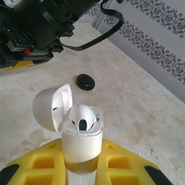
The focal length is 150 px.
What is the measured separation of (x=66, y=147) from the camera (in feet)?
0.226

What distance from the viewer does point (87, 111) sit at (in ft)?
0.251

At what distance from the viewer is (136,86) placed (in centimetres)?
53.0

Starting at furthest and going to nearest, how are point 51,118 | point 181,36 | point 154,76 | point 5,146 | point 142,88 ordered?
point 154,76 → point 181,36 → point 142,88 → point 5,146 → point 51,118

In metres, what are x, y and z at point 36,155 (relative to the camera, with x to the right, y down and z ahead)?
(-0.026, 0.029, 0.068)

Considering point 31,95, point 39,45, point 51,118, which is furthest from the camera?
point 31,95

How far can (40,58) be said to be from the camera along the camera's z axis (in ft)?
0.665

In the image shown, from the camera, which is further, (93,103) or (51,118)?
(93,103)

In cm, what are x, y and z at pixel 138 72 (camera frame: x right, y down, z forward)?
(18.4, -8.0, 63.1)

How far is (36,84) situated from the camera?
1.013ft

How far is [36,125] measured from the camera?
0.806ft

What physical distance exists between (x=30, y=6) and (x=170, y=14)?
0.675 meters

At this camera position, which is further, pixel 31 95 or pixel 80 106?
pixel 31 95

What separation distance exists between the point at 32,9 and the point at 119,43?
0.713 m

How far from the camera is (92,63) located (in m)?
0.495

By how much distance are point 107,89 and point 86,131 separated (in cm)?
36.4

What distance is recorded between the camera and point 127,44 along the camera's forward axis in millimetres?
789

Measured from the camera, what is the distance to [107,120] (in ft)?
1.115

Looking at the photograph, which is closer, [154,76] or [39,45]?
[39,45]

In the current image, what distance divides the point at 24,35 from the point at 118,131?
0.261 m

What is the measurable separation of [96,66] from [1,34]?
36.1 centimetres

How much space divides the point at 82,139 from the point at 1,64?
5.77 inches

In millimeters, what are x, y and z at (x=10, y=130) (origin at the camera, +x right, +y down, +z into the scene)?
(-123, 57, 218)
